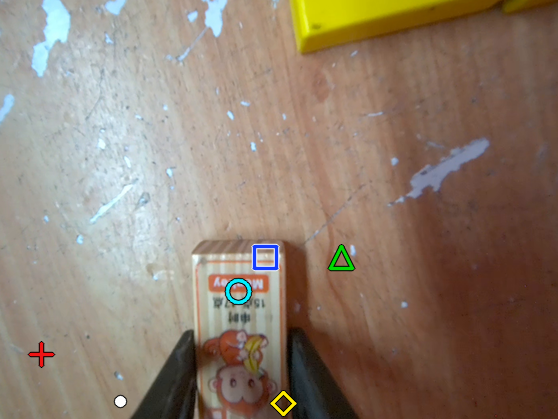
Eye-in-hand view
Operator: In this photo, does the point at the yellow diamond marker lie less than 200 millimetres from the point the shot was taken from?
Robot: yes
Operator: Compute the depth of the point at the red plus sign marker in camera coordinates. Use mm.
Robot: 102 millimetres
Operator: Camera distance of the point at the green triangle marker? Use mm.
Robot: 100 millimetres
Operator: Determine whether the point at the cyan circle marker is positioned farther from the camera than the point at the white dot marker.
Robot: no
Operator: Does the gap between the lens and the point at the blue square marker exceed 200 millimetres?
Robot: no
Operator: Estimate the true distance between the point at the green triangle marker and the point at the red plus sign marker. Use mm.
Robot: 127 millimetres
